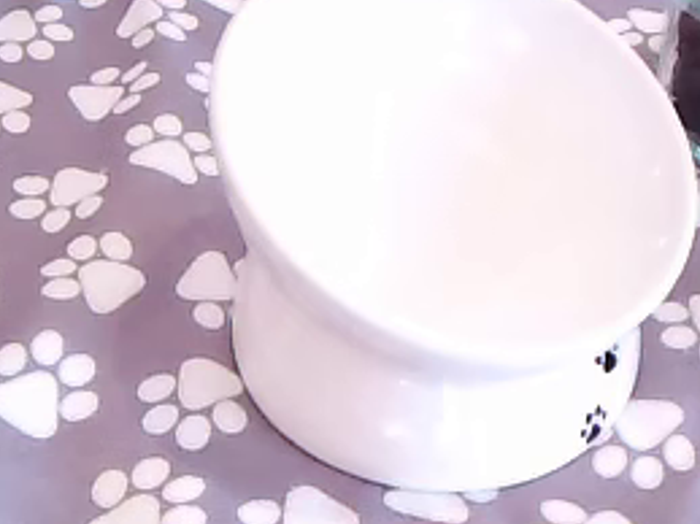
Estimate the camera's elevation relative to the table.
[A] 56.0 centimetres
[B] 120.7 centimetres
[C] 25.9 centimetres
C
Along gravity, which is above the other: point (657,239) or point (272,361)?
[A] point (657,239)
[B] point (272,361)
A
